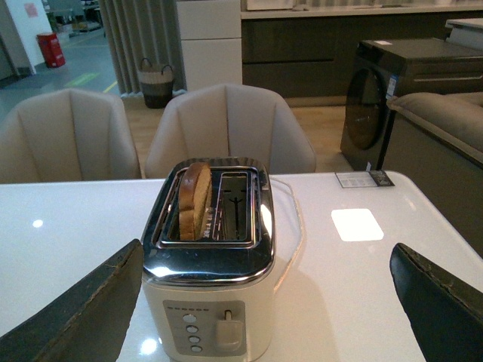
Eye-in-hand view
In 3D, how far are the fingertips from the bread in inches? 10.1 inches
Where does the toaster sit, left or right, with respect to the gripper? left
Would the gripper still be short of the toaster after advancing 1.9 inches in the direction it points? yep
Report the toaster's offset above or below the gripper's aim line in the gripper's own frame. Measure in inches. 6.9 inches down
